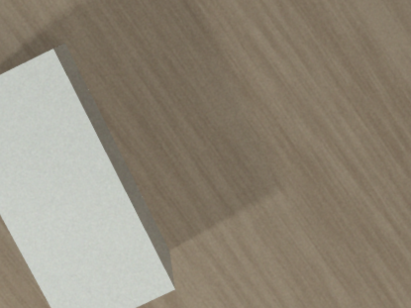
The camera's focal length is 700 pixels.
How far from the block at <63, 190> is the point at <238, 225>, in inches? 2.7 in.
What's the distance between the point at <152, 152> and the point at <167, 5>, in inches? 1.9 in.
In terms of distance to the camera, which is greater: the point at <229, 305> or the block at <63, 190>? The point at <229, 305>.
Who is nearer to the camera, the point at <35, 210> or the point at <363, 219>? The point at <35, 210>.
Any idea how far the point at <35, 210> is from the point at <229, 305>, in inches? 3.3 in.
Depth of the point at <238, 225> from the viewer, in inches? 9.4 in.
